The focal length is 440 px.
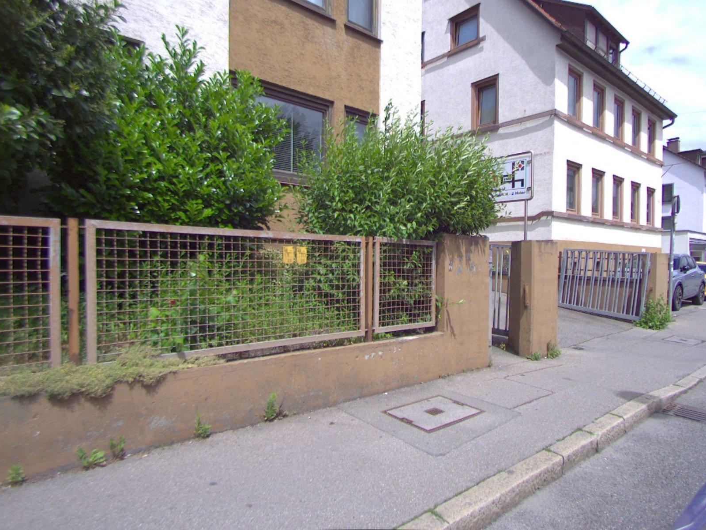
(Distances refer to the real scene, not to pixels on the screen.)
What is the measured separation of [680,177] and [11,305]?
147 feet

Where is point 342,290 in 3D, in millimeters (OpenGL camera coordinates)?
(-119, -282, -5041)

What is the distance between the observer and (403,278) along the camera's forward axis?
16.0 feet

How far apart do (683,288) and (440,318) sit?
434 inches

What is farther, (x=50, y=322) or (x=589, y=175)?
(x=589, y=175)

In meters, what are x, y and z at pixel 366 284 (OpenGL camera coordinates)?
(0.13, -0.18, -4.30)

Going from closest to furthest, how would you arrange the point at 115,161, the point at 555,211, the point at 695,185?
the point at 115,161, the point at 555,211, the point at 695,185

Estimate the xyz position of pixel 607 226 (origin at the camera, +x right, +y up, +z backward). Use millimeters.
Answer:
(8908, 1299, -14914)

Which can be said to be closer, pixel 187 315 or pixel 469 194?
pixel 187 315

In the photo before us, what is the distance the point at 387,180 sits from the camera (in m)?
4.47

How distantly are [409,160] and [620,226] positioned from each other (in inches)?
561

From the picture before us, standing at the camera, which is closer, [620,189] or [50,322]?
[50,322]

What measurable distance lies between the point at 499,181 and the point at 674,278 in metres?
7.07

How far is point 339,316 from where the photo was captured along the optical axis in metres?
5.06

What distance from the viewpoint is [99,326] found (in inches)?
140

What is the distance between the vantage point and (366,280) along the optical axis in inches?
169

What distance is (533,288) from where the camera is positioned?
6144mm

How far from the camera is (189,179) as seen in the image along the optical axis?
13.9 ft

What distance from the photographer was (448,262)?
495 cm

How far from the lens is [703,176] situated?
3432 centimetres

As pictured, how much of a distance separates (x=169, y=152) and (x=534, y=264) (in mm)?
4837

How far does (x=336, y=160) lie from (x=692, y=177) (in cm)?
4068

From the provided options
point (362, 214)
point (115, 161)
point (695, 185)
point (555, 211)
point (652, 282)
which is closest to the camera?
point (115, 161)
